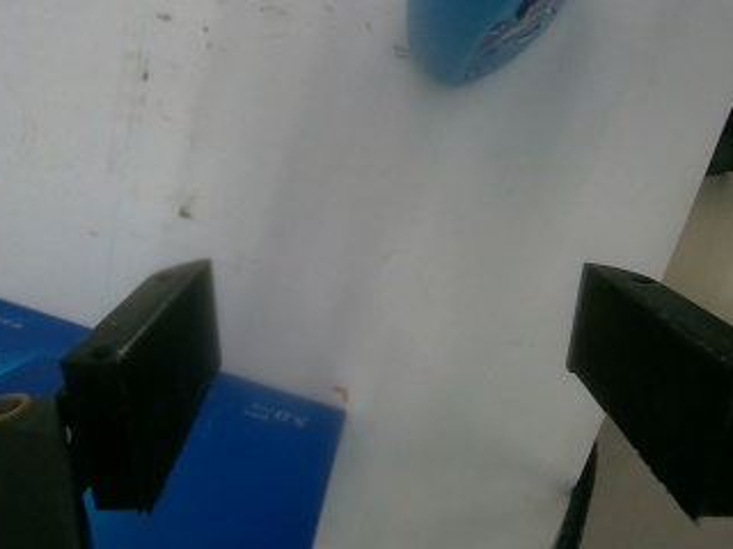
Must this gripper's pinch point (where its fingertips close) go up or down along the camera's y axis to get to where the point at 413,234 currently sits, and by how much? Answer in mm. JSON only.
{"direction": "up", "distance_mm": 29}

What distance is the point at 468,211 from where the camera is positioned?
0.264 m

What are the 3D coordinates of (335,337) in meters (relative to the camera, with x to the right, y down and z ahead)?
(-0.018, 0.036, 0.282)

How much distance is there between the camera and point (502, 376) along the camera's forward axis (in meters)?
0.279

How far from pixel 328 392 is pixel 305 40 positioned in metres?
0.192

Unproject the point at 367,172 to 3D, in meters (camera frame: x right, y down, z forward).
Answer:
(0.000, -0.054, 0.263)

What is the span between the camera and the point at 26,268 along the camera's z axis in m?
0.288

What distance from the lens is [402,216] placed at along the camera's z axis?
0.266 meters

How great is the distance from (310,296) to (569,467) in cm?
17.7

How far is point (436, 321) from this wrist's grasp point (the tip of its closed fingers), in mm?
167

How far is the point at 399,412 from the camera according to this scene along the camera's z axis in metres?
0.288

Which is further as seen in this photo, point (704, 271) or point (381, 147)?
point (704, 271)

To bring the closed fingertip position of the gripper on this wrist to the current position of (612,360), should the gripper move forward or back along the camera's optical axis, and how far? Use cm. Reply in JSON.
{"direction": "back", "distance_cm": 2.1}

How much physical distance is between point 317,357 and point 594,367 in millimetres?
201

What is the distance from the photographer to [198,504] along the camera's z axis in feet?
0.628

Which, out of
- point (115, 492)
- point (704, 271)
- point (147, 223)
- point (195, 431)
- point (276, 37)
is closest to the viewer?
point (115, 492)

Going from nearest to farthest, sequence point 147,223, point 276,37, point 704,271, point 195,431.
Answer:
point 195,431 < point 276,37 < point 147,223 < point 704,271

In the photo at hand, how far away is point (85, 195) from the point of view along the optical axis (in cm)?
27.7

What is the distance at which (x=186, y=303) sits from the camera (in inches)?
3.58

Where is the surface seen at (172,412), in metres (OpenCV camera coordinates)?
(-0.034, 0.024, 0.085)

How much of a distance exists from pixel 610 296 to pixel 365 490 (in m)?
0.245

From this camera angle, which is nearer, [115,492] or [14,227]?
[115,492]

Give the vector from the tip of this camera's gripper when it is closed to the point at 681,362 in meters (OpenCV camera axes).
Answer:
(0.042, 0.006, -0.037)

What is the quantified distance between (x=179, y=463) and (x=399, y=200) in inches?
6.49

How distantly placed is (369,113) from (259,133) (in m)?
0.059

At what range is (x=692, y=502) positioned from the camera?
0.245ft

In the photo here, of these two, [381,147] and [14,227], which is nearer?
[381,147]
